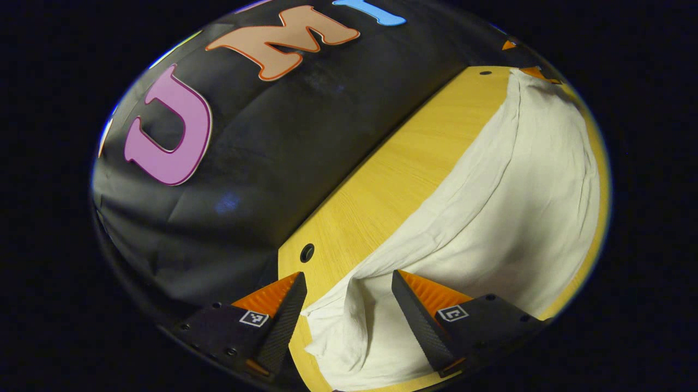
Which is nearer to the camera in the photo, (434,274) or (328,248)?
(434,274)

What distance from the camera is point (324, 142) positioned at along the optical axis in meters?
0.361

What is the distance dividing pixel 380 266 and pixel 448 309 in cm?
12.7

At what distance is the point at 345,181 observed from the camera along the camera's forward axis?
16.98 inches

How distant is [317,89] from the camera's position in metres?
0.289

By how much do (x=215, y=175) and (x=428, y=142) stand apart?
0.454m

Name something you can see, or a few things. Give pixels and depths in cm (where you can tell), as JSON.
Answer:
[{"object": "yellow wooden table", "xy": [392, 179], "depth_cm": 31.0}, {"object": "black cloth wall", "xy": [262, 163], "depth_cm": 33.6}, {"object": "white trousers", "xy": [507, 218]}]

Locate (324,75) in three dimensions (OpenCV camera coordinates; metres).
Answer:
(-0.052, -0.300, 0.275)

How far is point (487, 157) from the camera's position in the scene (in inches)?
6.99

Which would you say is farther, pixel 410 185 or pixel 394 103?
pixel 394 103

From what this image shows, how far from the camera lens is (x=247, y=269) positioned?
1.407 ft

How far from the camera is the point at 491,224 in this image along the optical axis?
5.40 inches

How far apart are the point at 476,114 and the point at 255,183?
1.646 ft

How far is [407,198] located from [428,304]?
0.643 ft

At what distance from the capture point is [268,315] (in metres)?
0.068

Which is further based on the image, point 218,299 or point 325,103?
point 218,299

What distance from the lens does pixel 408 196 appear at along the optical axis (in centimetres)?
26.0

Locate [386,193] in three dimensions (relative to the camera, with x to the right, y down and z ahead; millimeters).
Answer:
(66, -14, 302)
